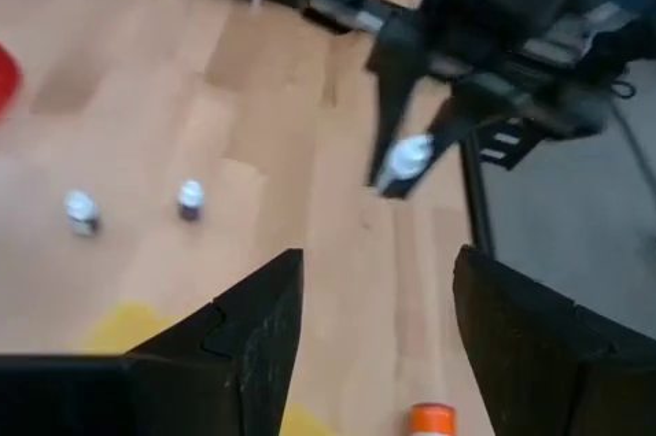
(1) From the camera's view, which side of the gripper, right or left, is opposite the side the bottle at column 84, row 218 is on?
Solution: right
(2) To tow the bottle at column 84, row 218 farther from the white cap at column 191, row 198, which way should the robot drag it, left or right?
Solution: left
